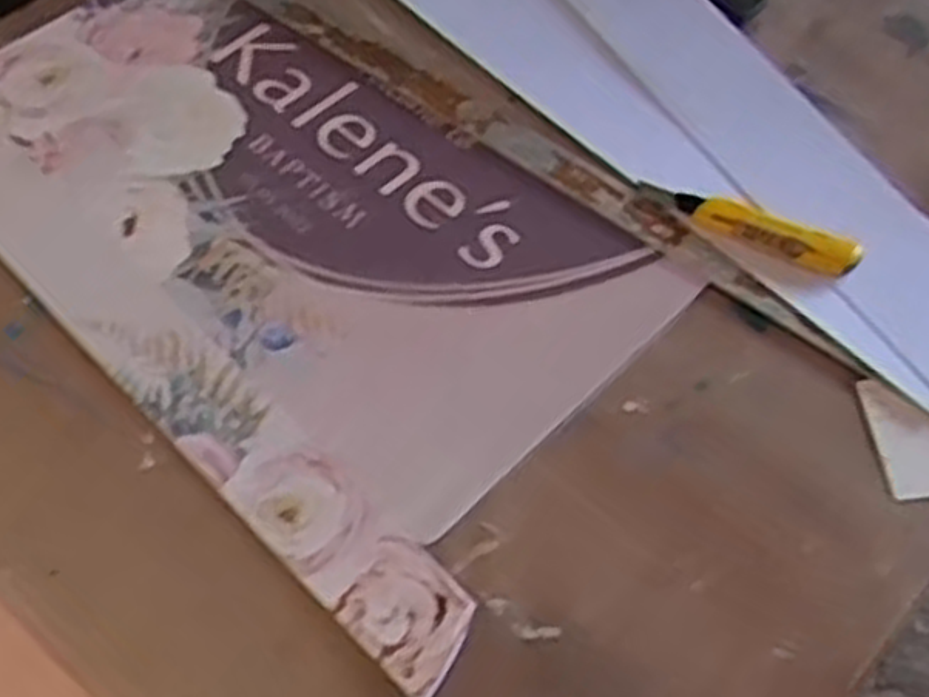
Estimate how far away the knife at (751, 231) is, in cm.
92.2
